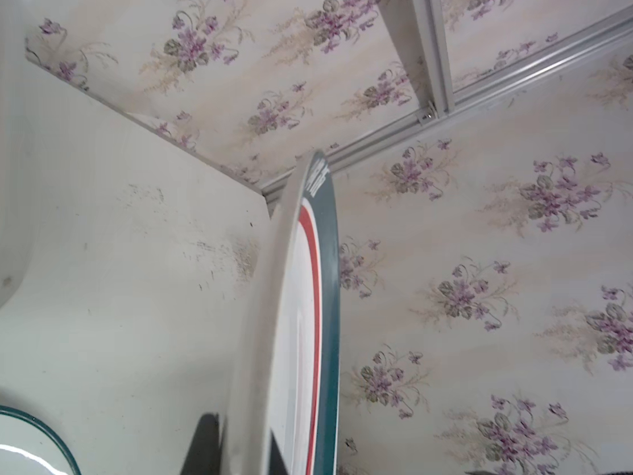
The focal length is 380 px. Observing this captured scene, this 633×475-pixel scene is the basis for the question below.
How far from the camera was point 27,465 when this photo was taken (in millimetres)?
235

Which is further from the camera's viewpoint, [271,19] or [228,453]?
[271,19]

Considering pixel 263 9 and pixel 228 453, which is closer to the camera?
pixel 228 453

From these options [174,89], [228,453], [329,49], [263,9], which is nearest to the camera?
[228,453]

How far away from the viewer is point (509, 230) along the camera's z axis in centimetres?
76.0

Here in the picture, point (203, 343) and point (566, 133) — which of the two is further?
point (566, 133)

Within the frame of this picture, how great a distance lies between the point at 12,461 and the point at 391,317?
666 millimetres

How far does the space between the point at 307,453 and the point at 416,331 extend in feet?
2.058

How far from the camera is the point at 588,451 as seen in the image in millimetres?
692

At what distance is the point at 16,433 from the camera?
23.0 cm

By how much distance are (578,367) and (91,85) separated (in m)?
0.823

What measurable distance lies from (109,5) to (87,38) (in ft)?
0.154

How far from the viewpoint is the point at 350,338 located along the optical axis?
81.9 cm

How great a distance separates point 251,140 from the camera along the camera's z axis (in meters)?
0.706

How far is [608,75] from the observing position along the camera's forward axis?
74.3cm

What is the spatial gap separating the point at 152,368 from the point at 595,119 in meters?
0.785

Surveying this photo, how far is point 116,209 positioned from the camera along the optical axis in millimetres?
399

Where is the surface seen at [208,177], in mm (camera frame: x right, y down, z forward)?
(-187, -97, 628)

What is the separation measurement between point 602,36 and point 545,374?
53.1 centimetres

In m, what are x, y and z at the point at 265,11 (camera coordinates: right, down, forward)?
(-0.067, -0.274, 0.477)

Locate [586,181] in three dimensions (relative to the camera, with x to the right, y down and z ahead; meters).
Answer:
(0.429, -0.089, 0.735)

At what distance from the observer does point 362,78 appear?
66.6cm

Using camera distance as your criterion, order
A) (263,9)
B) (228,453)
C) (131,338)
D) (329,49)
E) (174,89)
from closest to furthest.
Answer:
1. (228,453)
2. (131,338)
3. (263,9)
4. (174,89)
5. (329,49)
